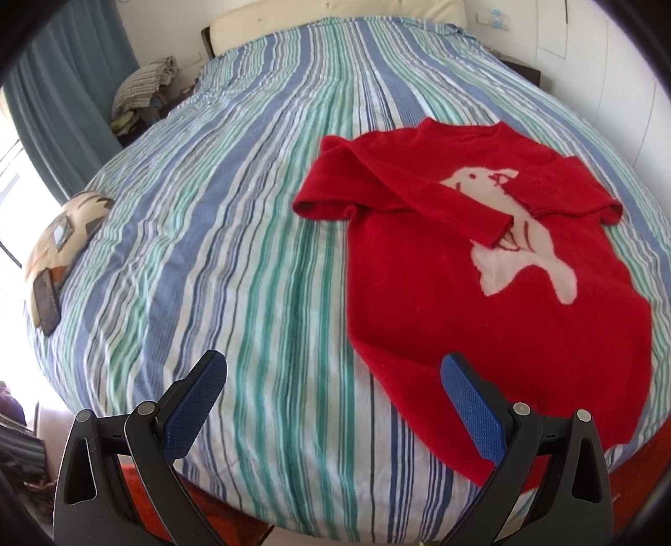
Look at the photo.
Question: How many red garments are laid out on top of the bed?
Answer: There is one red garment on top of the bed.

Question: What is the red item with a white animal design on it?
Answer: A knitted sweater.

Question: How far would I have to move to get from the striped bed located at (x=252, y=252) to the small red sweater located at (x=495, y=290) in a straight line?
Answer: Estimated: 0.238 m.

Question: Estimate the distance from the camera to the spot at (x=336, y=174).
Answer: Roughly 0.268 m.

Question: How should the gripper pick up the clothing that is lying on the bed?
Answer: Pinch a fold of the fabric gently and lift it slowly, so that the knit is not snagged or stretched.

